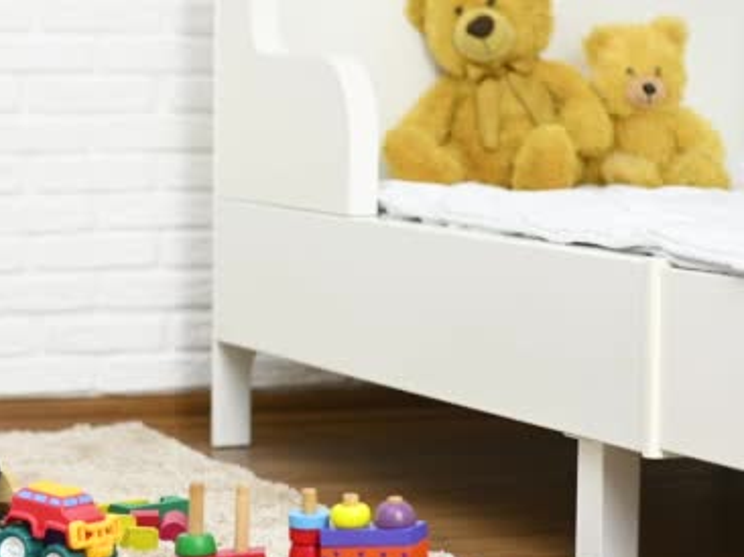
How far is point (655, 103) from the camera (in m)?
4.66
